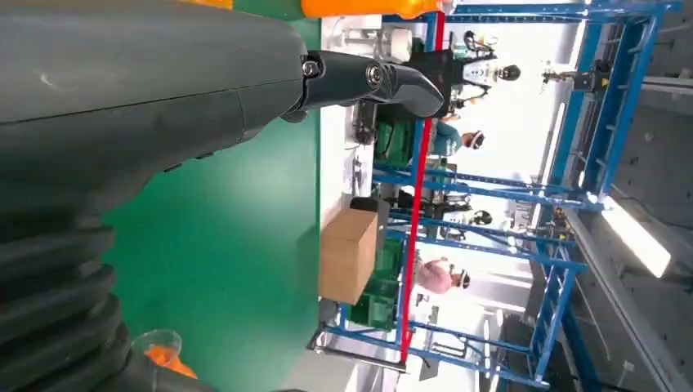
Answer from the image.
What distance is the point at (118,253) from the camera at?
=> about 36.8 cm
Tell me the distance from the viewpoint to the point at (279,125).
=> about 68.3 cm
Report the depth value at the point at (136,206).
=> about 38.3 cm
